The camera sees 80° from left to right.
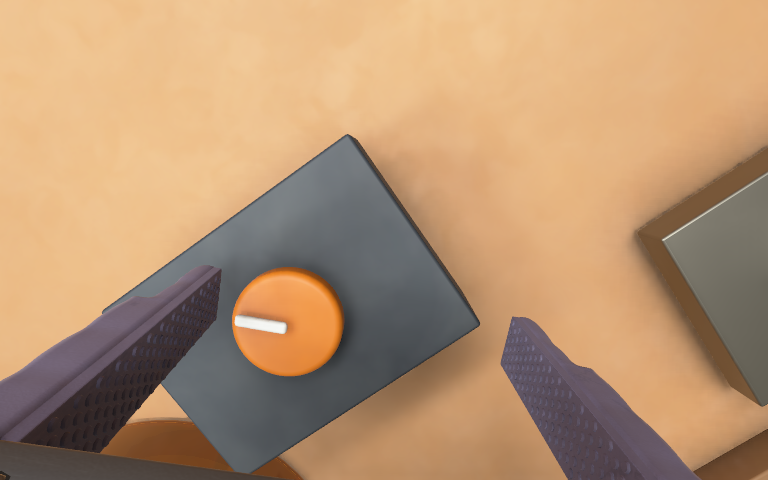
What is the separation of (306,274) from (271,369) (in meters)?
0.05

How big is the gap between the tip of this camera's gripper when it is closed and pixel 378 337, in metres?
0.04

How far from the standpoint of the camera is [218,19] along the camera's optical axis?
0.979 ft

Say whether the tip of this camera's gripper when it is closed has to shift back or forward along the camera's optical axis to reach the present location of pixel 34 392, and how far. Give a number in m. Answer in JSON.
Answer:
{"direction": "back", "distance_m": 0.109}

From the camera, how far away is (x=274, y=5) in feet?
0.97

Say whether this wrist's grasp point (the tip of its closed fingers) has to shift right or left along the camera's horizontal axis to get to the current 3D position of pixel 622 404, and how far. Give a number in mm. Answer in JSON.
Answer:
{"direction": "right", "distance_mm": 81}

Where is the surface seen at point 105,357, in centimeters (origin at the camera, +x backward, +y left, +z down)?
(-11.5, 7.0, 2.9)

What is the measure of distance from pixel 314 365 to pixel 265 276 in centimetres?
5.1

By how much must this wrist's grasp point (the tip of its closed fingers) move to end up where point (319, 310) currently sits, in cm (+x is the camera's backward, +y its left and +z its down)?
(-2.2, 2.4, 0.0)

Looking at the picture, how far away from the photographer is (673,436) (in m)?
0.35

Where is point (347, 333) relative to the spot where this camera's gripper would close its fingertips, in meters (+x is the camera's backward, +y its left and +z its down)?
(-0.036, 0.011, 0.014)

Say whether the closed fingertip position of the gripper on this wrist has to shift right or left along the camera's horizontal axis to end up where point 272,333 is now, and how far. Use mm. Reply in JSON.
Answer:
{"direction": "left", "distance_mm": 47}

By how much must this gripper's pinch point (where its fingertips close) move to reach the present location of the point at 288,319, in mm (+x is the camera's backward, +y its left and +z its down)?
(-23, 39, 5)

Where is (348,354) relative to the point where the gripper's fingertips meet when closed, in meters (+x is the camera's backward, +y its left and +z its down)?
(-0.038, 0.011, 0.026)

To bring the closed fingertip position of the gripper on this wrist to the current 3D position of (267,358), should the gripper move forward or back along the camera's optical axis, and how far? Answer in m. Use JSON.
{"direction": "forward", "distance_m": 0.027}

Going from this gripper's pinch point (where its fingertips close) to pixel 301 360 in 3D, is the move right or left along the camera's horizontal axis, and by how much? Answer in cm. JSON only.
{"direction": "left", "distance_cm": 3.3}

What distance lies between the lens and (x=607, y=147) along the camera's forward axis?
1.024ft

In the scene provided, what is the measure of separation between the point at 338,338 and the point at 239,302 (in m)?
0.05

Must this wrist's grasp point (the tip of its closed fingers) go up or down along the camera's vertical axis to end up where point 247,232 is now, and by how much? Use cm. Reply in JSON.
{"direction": "up", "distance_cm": 3.8}

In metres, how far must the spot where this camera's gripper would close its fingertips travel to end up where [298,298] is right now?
0.04
